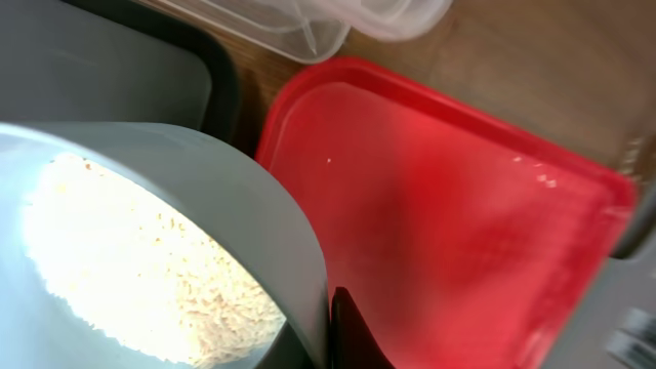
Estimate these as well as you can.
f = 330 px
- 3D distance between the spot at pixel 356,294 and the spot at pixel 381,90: 16 centimetres
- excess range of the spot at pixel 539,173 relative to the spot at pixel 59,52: 15 centimetres
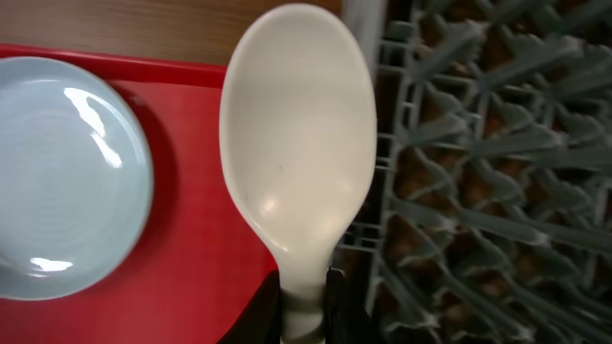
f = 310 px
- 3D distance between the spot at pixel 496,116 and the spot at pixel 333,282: 23 centimetres
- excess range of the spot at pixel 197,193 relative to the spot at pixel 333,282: 17 centimetres
